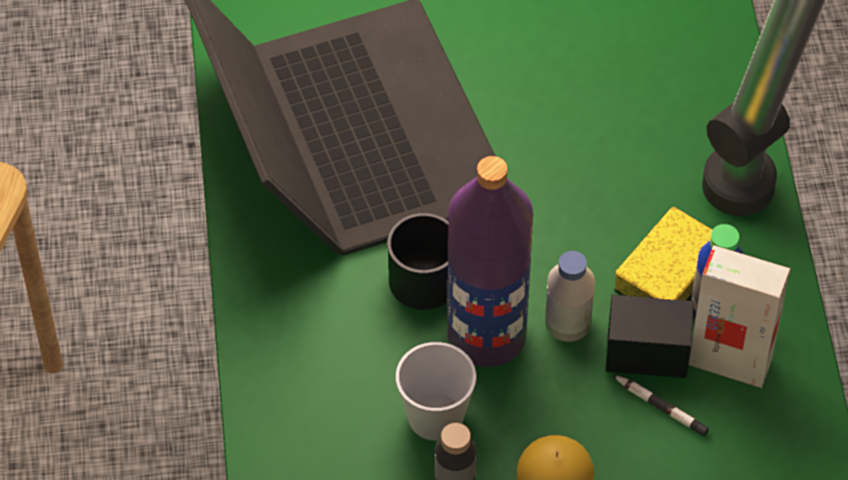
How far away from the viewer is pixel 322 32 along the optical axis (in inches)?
123.68

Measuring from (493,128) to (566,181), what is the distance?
0.370 ft

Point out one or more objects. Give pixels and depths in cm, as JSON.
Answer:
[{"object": "bottle", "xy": [569, 298], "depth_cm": 284.0}]

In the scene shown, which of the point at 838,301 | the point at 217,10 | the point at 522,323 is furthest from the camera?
the point at 838,301

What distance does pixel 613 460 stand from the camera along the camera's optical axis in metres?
2.82

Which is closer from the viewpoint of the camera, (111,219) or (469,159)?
(469,159)

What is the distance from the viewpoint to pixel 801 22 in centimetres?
269.6

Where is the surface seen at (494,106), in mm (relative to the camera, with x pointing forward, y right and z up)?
(3093, 83, 157)

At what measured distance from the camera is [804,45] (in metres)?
2.75

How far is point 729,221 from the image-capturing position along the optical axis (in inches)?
118.11

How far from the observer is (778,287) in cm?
273.2

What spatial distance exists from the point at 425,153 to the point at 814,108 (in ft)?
4.11

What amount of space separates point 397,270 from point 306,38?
0.39 metres

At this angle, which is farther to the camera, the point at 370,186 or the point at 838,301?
the point at 838,301

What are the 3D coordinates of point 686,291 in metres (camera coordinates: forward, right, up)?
(2.914, 0.291, -0.057)

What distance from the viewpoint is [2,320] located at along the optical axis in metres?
3.91

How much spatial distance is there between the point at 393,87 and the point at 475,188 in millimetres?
443

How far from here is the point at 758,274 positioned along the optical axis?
2.74 metres
